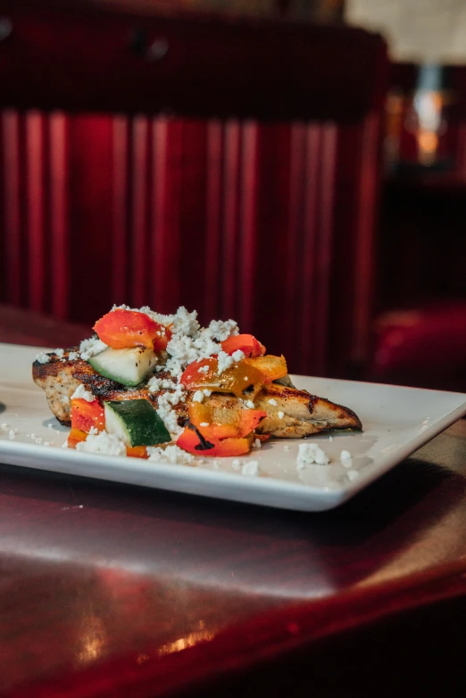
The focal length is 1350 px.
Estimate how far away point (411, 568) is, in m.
0.550
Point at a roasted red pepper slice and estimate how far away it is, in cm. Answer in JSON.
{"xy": [131, 331], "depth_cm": 70.3}
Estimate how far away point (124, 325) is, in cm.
70.6
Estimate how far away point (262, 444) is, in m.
0.672
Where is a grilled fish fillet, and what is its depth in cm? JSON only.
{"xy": [276, 422], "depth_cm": 68.2}
